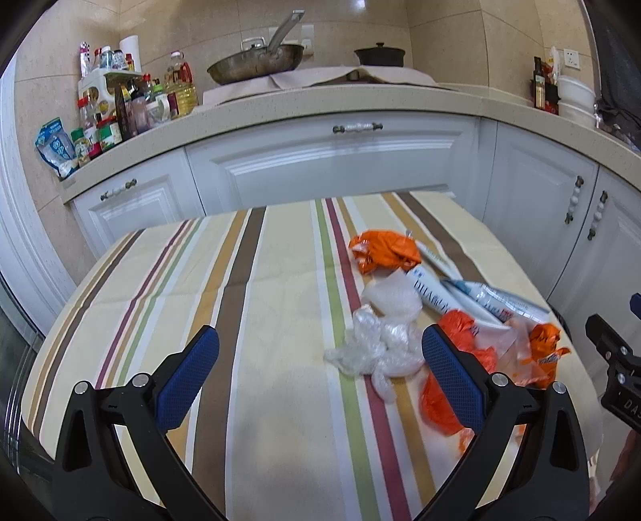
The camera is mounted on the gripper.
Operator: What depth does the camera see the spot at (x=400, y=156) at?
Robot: 573 mm.
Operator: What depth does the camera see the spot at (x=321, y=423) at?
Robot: 157 mm.
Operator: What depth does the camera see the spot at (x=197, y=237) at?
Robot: 406 mm.
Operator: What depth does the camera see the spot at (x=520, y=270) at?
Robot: 252 mm.
